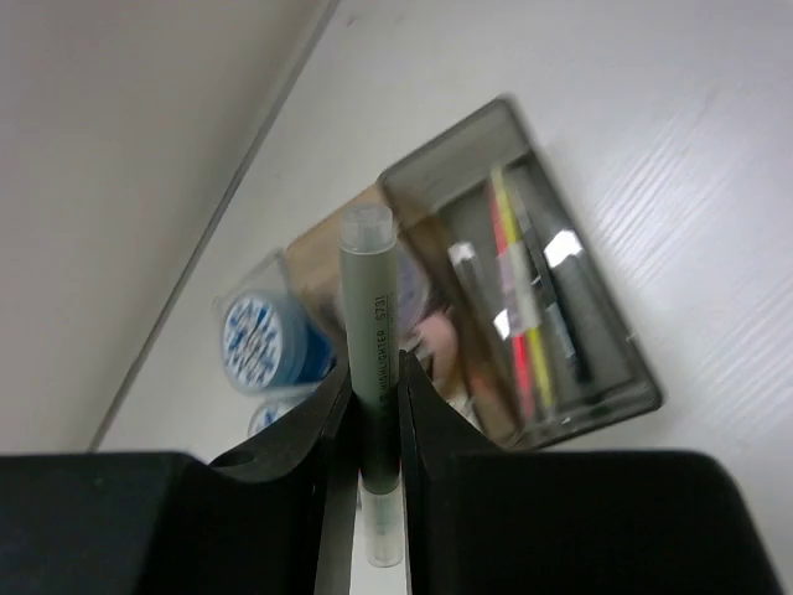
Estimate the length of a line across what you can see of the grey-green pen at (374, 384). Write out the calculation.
True size ≈ 1.0 cm
Opposite edges: (352, 386), (396, 384)
Apparent size = √((396 - 352)² + (386 - 384)²) = 44 px
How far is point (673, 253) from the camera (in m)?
0.25
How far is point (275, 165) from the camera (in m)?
0.40
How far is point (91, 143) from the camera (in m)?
0.35
